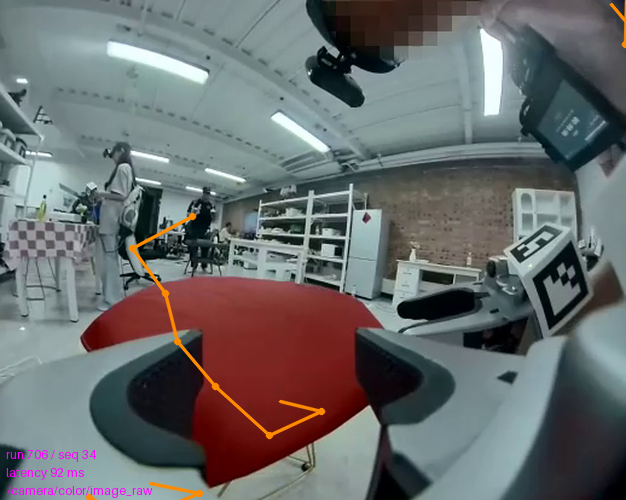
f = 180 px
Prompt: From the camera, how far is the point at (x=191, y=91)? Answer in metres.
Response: 1.87

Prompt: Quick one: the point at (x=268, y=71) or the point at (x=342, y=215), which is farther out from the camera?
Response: point at (x=342, y=215)

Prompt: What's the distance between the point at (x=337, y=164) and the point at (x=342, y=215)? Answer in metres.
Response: 1.36

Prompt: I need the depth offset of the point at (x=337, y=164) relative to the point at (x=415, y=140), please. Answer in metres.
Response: 0.90

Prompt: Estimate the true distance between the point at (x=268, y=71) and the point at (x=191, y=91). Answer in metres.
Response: 1.38

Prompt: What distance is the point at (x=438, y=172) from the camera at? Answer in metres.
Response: 3.05

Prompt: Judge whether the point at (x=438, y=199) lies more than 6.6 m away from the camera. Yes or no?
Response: no

